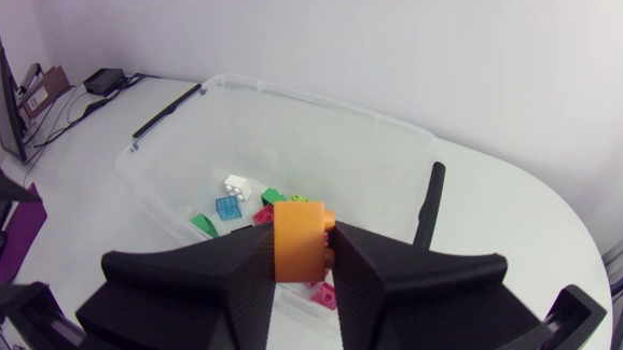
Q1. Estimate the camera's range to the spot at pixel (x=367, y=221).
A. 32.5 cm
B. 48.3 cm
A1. A

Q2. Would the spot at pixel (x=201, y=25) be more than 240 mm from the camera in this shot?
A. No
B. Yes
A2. B

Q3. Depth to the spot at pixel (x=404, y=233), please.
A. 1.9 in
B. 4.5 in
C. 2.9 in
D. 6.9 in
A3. D

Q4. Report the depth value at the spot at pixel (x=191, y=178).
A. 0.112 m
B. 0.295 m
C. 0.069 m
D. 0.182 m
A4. B

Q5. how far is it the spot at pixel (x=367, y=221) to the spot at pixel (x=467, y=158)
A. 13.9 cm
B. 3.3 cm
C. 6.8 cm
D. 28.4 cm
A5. D

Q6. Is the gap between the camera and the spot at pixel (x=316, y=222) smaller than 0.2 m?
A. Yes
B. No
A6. A

